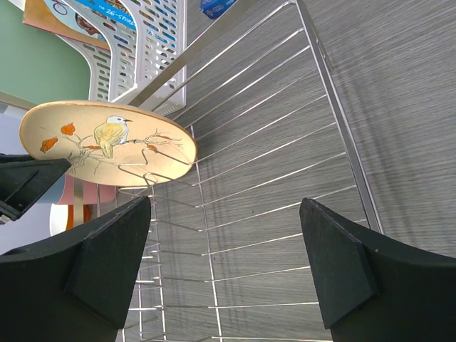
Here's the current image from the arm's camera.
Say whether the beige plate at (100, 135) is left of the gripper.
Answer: Yes
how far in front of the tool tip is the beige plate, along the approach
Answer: 15.4 centimetres along the approach axis.
